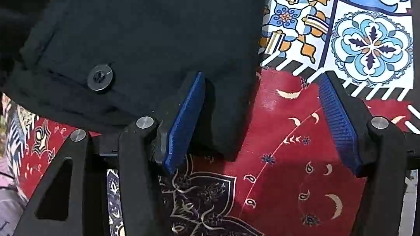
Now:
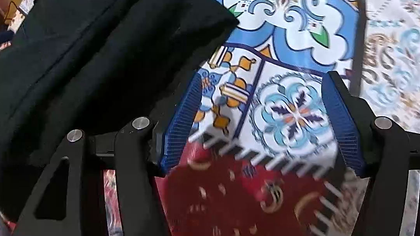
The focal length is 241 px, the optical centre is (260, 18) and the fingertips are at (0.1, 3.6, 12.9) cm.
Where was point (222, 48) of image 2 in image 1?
out of view
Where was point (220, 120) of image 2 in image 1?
[307, 48]
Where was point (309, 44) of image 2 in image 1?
out of view
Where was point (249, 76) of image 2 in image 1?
[327, 10]
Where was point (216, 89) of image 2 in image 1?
[299, 21]
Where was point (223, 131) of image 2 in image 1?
[310, 59]
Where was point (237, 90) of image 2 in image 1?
[319, 21]
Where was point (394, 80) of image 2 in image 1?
out of view
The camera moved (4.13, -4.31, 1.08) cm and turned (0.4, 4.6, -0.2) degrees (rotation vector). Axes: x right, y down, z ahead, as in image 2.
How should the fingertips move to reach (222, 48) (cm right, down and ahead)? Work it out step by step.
Same point in image 1: out of view, so can't triangulate
Depth by eye ≈ 17.2 cm
Right of the camera = (x - centre x) * depth / focal length = (222 - 260) * 17.2 / 241 = -2.7 cm
Down from the camera = (y - centre y) * depth / focal length = (48 - 18) * 17.2 / 241 = 2.1 cm
Offset = (right, down, depth) - fingertips = (-2.7, 2.1, 17.2) - (0.1, 3.6, 12.9) = (-2.8, -1.5, 4.3) cm
Is that point where the fingertips would close? no
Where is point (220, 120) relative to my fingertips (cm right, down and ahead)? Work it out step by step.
Same point in image 1: (307, 48)
Lens distortion: too large to triangulate
Depth by eye ≈ 13.8 cm
Right of the camera ≈ -2.4 cm
Down from the camera ≈ 6.3 cm
Offset = (right, down, depth) - fingertips = (-2.4, 6.3, 13.8) - (0.1, 3.6, 12.9) = (-2.5, 2.7, 0.9) cm
Is that point where the fingertips would close? no
